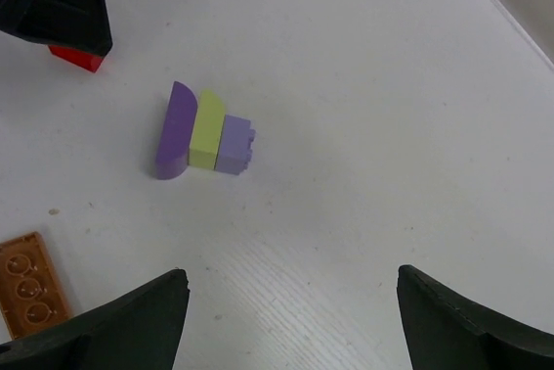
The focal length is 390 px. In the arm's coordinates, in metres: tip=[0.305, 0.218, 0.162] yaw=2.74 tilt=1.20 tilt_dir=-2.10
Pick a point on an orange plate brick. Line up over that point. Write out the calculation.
Orange plate brick: pixel (29, 287)
Where the gripper would land: (241, 310)
Gap right in the picture ≈ -0.130 m
Gap up in the picture ≈ 0.010 m
Picture right, in the arm's axes = (cos(yaw), sin(yaw)) = (cos(2.74), sin(2.74)) = (-0.920, 0.391)
Picture up, in the arm's axes = (-sin(yaw), cos(yaw)) = (-0.391, -0.920)
Move = gap right × picture right + gap up × picture up = -0.130 × (-0.920, 0.391) + 0.010 × (-0.391, -0.920) = (0.116, -0.060) m
New position = tip + move = (0.305, 0.218) + (0.116, -0.060) = (0.421, 0.158) m
Distance to move = √(0.116² + (-0.060)²) = 0.131 m
Lined up before moving (within 0.02 m)? 0.131 ≥ 0.02, so no
